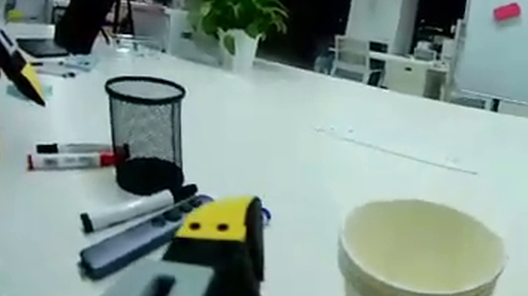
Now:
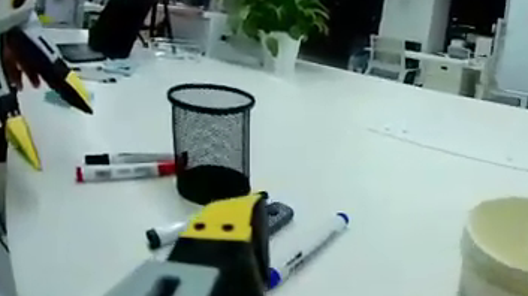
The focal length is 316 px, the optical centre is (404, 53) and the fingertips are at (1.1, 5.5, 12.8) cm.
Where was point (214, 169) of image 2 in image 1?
[150, 161]
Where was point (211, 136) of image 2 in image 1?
[146, 127]
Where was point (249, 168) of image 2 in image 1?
[181, 159]
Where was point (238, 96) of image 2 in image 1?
[171, 88]
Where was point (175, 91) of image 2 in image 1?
[113, 83]
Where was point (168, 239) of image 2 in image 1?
[103, 225]
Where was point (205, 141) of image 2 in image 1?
[140, 132]
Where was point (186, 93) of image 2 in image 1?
[123, 85]
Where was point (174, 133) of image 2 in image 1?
[111, 124]
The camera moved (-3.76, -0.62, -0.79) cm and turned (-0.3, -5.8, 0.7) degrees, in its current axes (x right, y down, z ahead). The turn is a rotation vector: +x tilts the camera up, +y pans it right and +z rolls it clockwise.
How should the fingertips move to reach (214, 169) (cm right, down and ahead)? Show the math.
Match in image 1: (150, 161)
Lens distortion: too large to triangulate
Estimated depth ≈ 22.6 cm
Right of the camera ≈ -16.6 cm
Down from the camera ≈ 10.2 cm
From the fingertips = (right, down, depth) − fingertips = (-16.6, 10.2, 22.6) − (1.1, 5.5, 12.8) = (-17.7, 4.7, 9.8) cm
Between the fingers? no
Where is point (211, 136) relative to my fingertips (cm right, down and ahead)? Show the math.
Match in image 1: (146, 127)
Lens distortion: too large to triangulate
Estimated depth ≈ 22.2 cm
Right of the camera ≈ -16.2 cm
Down from the camera ≈ 7.0 cm
From the fingertips = (right, down, depth) − fingertips = (-16.2, 7.0, 22.2) − (1.1, 5.5, 12.8) = (-17.3, 1.5, 9.4) cm
Between the fingers? no
